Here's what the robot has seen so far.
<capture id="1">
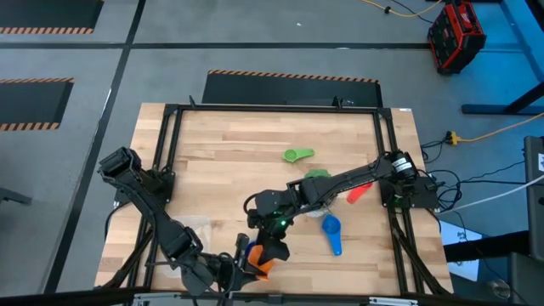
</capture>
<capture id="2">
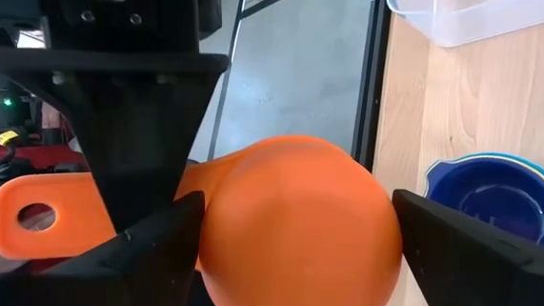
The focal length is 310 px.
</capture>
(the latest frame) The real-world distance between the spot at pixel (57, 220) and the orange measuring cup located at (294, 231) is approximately 0.087 m.
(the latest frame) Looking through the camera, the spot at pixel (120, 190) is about 0.103 m away.
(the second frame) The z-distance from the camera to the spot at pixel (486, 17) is 0.258 m.
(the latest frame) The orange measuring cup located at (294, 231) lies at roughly 0.087 m from the camera.
